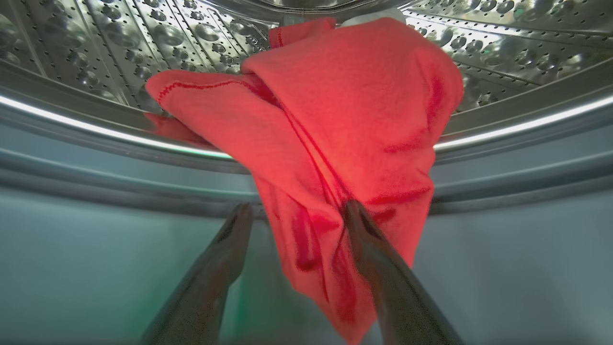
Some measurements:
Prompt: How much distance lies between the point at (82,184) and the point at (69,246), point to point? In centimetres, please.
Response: Straight line: 3.1 centimetres.

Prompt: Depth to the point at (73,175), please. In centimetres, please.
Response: Roughly 11.0 centimetres from the viewpoint.

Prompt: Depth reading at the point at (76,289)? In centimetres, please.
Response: Close to 9.1 centimetres.

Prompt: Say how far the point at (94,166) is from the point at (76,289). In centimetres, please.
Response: Straight line: 5.7 centimetres.

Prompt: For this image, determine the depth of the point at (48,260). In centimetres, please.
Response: I'd estimate 9.0 centimetres.

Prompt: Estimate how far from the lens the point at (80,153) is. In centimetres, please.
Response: The depth is 11.3 centimetres.

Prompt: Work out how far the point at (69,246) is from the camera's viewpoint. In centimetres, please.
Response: I'd estimate 9.6 centimetres.

